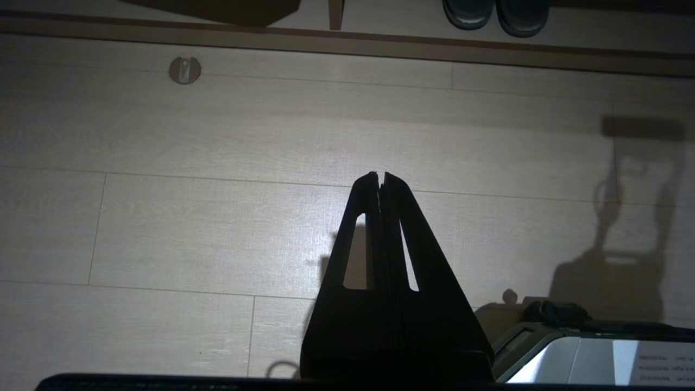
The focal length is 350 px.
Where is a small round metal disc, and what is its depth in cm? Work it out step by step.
Location: (184, 68)
Edge pixels: (169, 70), (200, 70)
Span in pixels = 200 − 169 = 31 px
Actual span ≈ 5.8 cm
Distance from the camera = focal length × actual span / span in pixels = 350 × 5.8 / 31 = 65.5 cm
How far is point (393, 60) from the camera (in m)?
0.661
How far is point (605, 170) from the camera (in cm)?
64.2
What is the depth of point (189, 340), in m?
0.590
